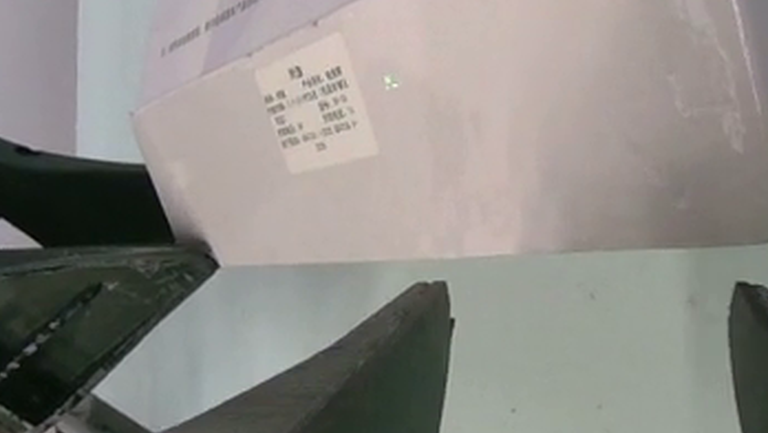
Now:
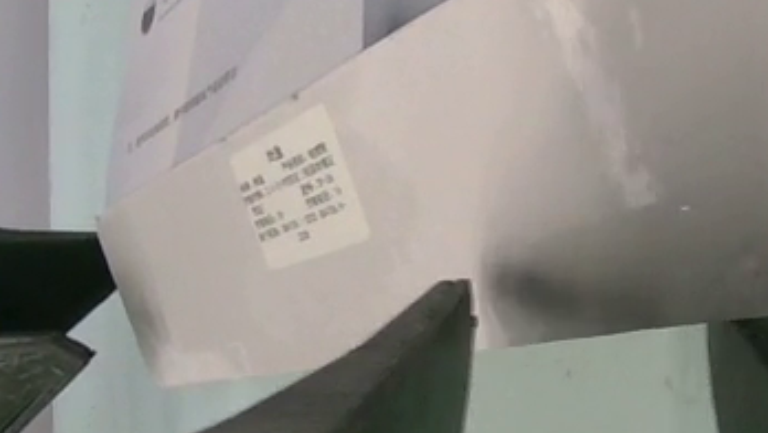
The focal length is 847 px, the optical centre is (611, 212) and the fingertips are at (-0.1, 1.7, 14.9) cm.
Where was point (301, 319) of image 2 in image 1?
[320, 218]
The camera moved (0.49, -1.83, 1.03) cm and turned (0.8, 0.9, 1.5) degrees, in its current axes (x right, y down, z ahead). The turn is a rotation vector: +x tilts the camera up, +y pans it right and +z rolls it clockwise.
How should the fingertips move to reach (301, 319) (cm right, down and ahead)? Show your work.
In image 1: (320, 218)
Lens distortion: small
Without the rotation = (320, 218) rotated by (-0.8, -0.9, -1.5) degrees = (305, 238)
Shift in y = 238 - 319 = -81 px
Pixels from centre = 238 - 212 = 26 px
Depth = (focal length * move down - pixels from centre * move ahead) / shift = (847 * (-1.83) - 26 * 1.03) / (-81) = (-1550.01 - 26.78) / (-81) = -1576.79 / (-81) = 19.5 cm
Right of the camera ~ -7.3 cm
Down from the camera ~ 2.5 cm
Offset = (right, down, depth) - fingertips = (-7.3, 2.5, 19.5) - (-0.1, 1.7, 14.9) = (-7.2, 0.8, 4.6) cm
Between the fingers? no
